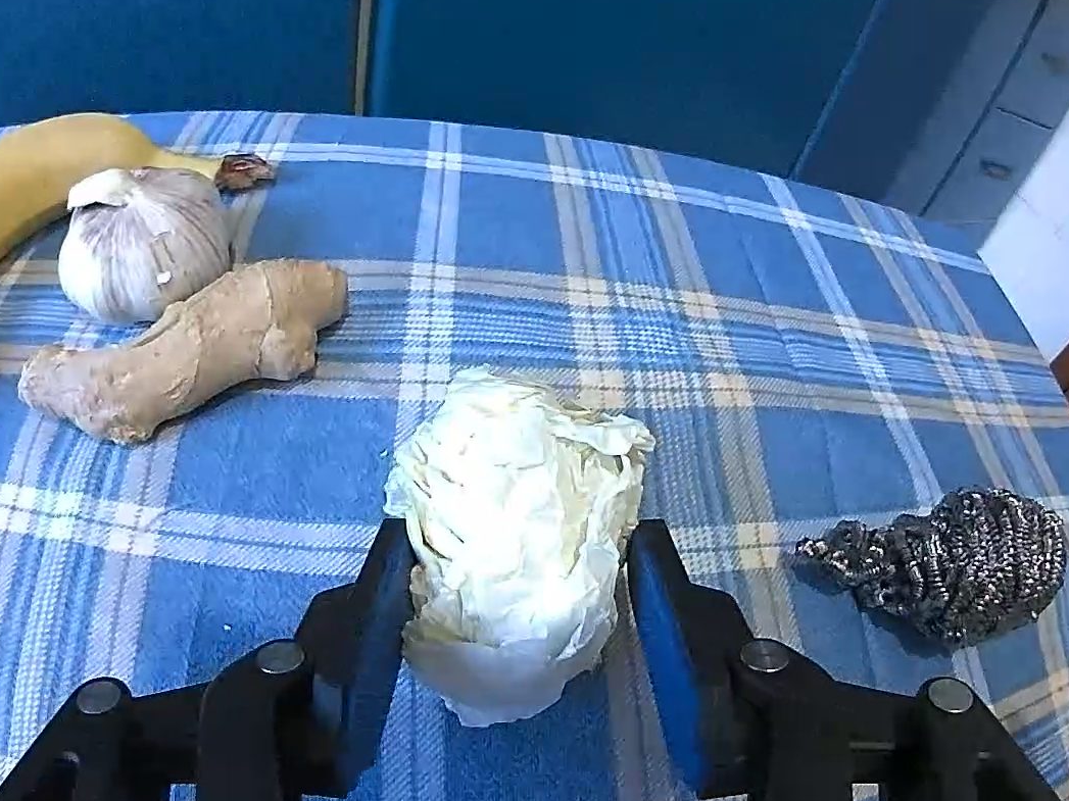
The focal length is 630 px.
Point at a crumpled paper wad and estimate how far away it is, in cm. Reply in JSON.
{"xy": [519, 535], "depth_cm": 9.9}
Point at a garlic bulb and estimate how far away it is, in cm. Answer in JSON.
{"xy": [141, 249], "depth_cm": 14.0}
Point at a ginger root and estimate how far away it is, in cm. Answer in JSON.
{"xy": [187, 351], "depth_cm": 13.5}
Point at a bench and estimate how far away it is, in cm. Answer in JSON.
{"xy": [748, 341], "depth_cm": 19.9}
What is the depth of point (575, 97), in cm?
45.1
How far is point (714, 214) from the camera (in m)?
0.244
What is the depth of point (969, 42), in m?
0.551
